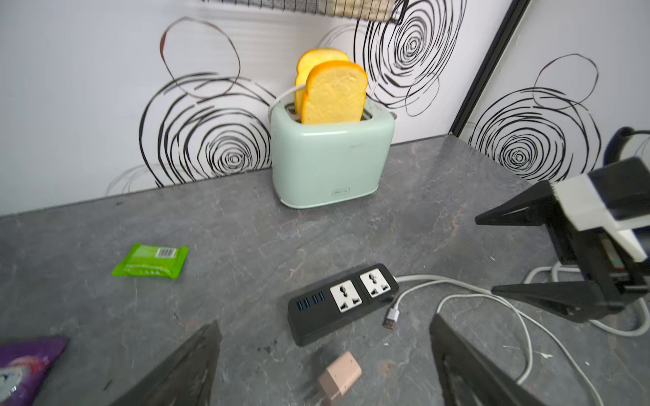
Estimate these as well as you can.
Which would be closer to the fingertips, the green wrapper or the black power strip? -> black power strip
